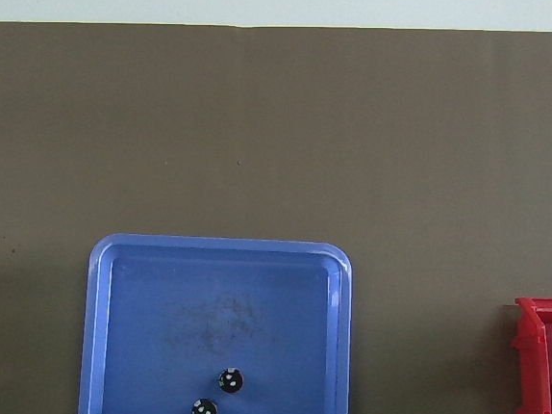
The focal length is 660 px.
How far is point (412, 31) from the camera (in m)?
0.898
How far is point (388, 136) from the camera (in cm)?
88.4
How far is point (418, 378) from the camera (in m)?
0.847
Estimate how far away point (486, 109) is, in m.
0.888
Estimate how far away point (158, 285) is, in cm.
85.6
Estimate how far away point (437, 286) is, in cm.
85.7
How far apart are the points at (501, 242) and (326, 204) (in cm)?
23.6
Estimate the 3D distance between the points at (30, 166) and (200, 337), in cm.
32.4
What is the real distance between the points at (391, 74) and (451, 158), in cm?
13.9
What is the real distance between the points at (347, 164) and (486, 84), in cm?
21.9
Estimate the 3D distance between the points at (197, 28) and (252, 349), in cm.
44.3
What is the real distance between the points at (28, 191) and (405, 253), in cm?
50.7
